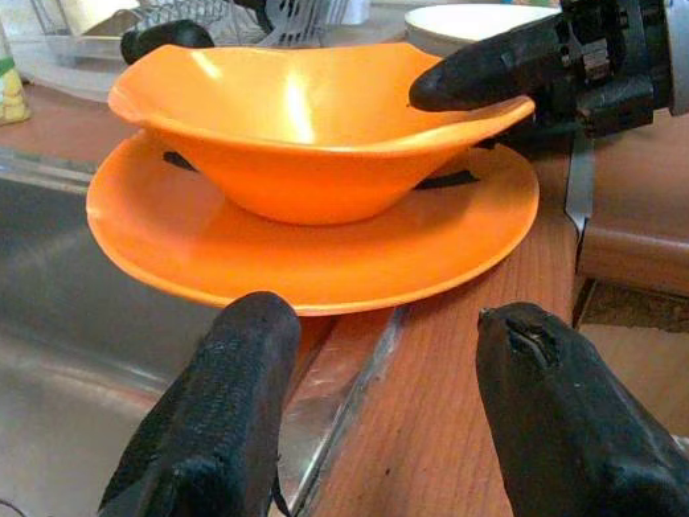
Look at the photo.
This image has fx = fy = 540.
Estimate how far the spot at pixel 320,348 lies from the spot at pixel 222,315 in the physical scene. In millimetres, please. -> 105
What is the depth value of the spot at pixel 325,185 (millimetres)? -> 205
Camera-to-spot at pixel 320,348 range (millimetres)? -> 193
